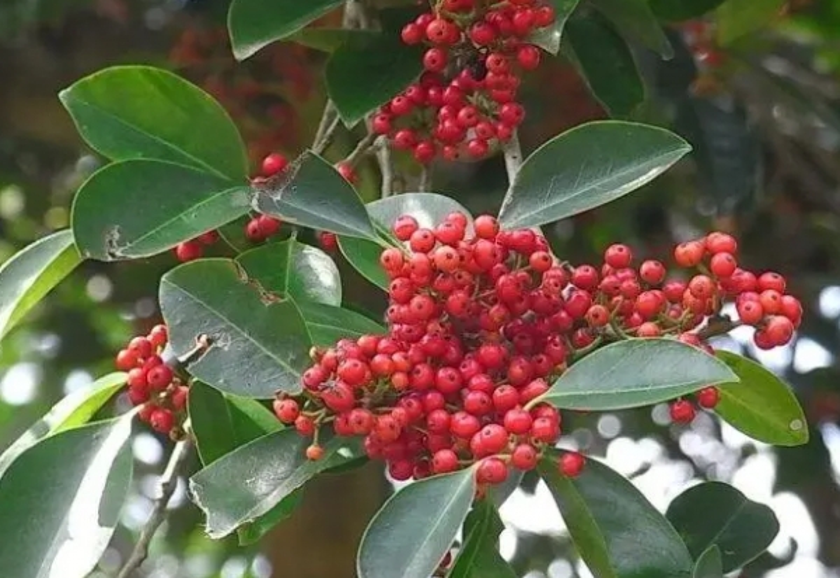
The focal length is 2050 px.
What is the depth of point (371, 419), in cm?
65.2
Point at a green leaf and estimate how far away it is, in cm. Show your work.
Pixel: (636, 375)
Opposite edges: (541, 398), (725, 364)
Size in pixels = sqrt((725 - 541)^2 + (398 - 364)^2) = 187 px
Real size ≈ 5.8 cm
Distance = focal length * real size / size in pixels = 2050 * 5.8 / 187 = 63.6 cm
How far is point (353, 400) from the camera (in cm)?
65.4
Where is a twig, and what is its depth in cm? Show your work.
Pixel: (511, 164)
Opposite edges: (503, 212), (515, 130)
Size in pixels = sqrt((515 - 503)^2 + (212 - 130)^2) = 83 px
Real size ≈ 3.0 cm
Distance = focal length * real size / size in pixels = 2050 * 3.0 / 83 = 74.1 cm
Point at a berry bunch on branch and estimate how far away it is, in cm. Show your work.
Pixel: (510, 343)
Opposite edges: (275, 406), (779, 276)
Size in pixels = sqrt((779 - 275)^2 + (406 - 276)^2) = 520 px
Real size ≈ 16.9 cm
Distance = focal length * real size / size in pixels = 2050 * 16.9 / 520 = 66.6 cm
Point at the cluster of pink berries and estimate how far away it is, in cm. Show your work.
Pixel: (153, 381)
Opposite edges: (137, 336), (171, 435)
Size in pixels = sqrt((171 - 137)^2 + (435 - 336)^2) = 105 px
Real size ≈ 3.8 cm
Distance = focal length * real size / size in pixels = 2050 * 3.8 / 105 = 74.2 cm
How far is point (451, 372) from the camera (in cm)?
65.9
